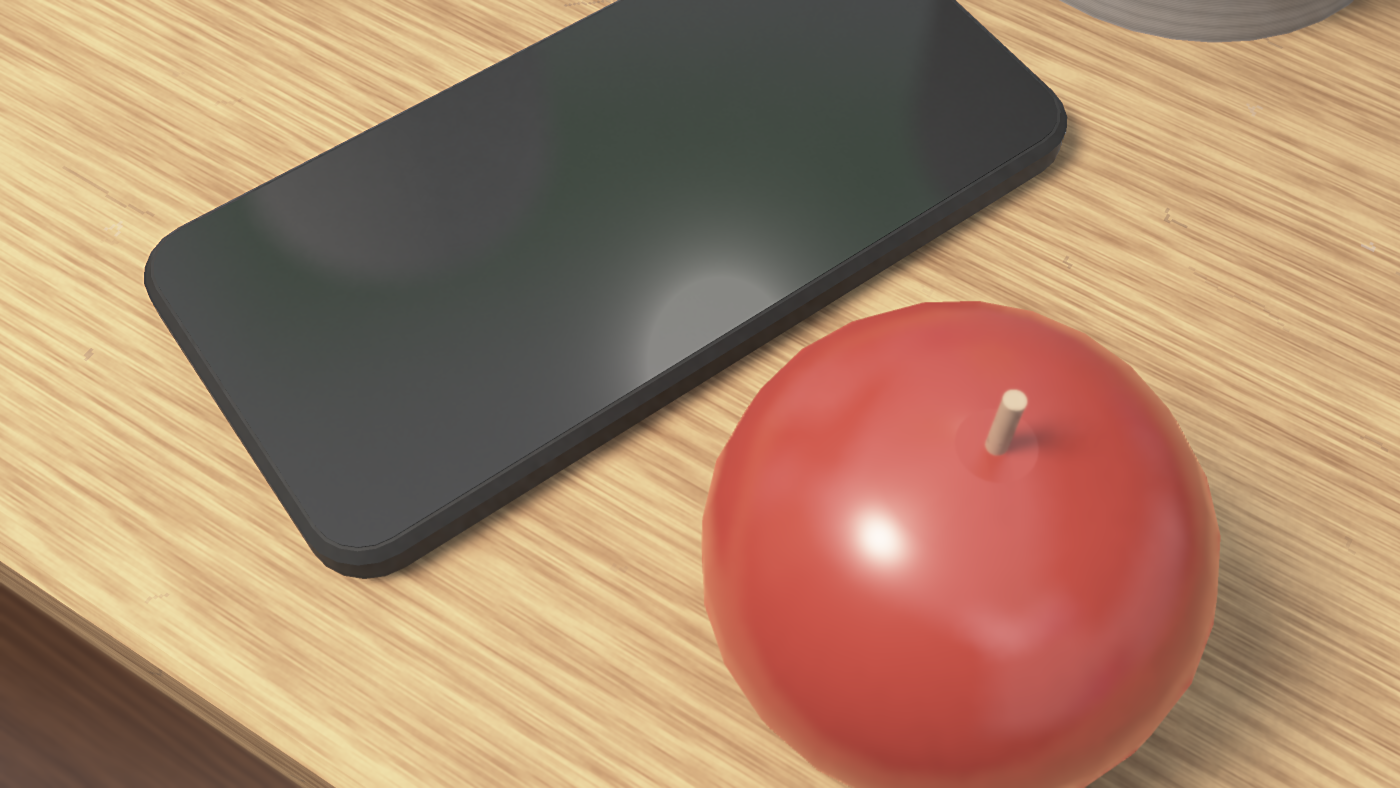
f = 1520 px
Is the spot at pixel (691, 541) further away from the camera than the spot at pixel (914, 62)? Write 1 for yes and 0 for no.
0
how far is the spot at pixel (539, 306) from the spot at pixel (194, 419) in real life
Around 56 millimetres
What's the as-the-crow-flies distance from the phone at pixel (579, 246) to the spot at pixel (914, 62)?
Around 68 millimetres
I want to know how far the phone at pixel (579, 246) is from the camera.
Around 239 millimetres
